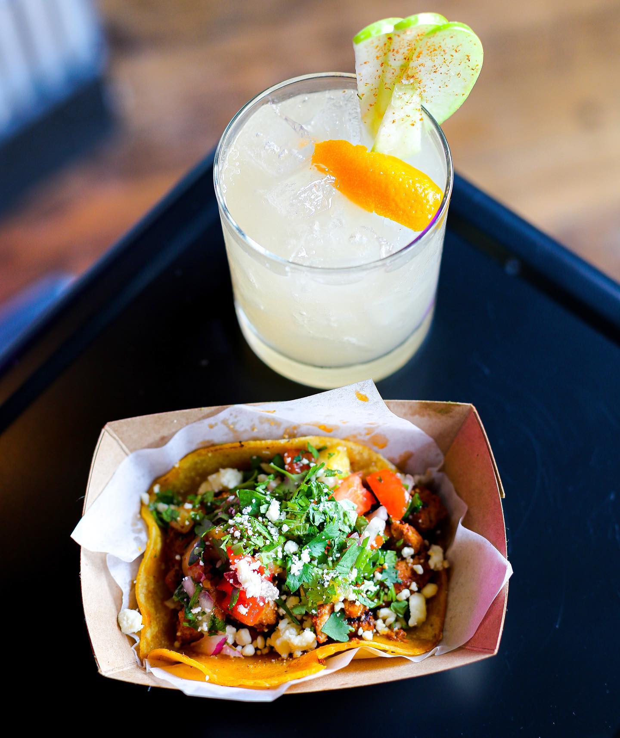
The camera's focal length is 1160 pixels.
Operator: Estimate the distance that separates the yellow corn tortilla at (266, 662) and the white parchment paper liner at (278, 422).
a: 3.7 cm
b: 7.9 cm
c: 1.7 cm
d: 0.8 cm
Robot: b
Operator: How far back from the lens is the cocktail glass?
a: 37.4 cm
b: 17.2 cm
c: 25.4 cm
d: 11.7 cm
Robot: a
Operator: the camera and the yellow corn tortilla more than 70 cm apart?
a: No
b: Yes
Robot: a
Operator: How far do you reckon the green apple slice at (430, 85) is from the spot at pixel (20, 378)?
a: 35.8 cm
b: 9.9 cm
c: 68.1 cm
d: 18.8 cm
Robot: d
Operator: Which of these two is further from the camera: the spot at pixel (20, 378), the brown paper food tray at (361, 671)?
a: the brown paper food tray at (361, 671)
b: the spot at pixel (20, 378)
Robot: b
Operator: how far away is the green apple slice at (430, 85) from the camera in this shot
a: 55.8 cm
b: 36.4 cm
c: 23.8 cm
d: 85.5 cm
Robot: b
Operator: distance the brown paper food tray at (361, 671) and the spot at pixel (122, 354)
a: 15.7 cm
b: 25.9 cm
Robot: a
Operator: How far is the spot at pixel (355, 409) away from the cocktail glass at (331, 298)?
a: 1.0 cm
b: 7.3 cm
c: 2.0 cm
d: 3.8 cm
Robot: d
